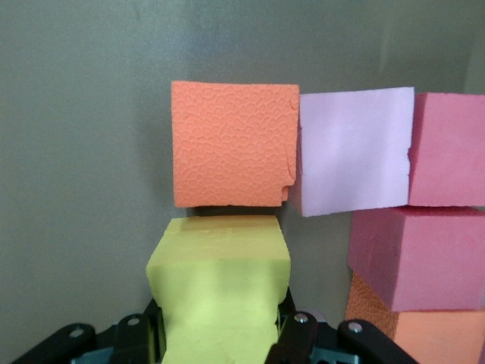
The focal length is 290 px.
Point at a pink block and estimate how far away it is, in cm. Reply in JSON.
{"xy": [447, 152], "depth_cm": 14.6}
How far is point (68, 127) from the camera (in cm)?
18.7
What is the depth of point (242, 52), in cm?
18.9
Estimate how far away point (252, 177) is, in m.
0.142
